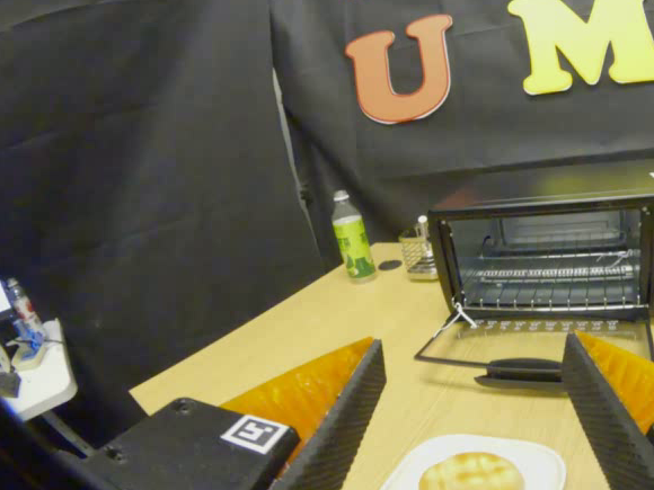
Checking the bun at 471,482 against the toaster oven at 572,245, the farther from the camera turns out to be the toaster oven.
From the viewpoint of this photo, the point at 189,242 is 0.915 meters away.
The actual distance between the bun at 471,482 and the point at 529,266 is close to 0.391 meters.
